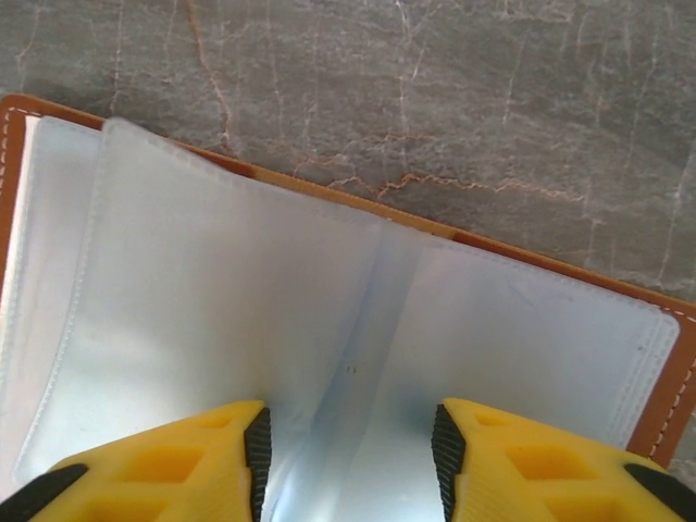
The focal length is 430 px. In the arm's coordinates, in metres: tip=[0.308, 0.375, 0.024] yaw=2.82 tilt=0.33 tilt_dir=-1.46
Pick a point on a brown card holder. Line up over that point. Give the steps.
Brown card holder: at (670, 405)
Spot straight below the gripper: (354, 415)
Gap right in the picture ≈ 0.066 m
Gap up in the picture ≈ 0.004 m
Picture right, in the arm's axes = (cos(yaw), sin(yaw)) = (cos(2.82), sin(2.82)) = (-0.949, 0.316)
Picture up, in the arm's axes = (-sin(yaw), cos(yaw)) = (-0.316, -0.949)
Move = gap right · picture right + gap up · picture up = 0.066 · (-0.949, 0.316) + 0.004 · (-0.316, -0.949) = (-0.064, 0.017) m
Target = tip + move = (0.308, 0.375) + (-0.064, 0.017) = (0.244, 0.392) m
Distance to move = √((-0.064)² + 0.017²) = 0.066 m
Lined up to begin with (within 0.02 m)? 0.066 ≥ 0.02, so no
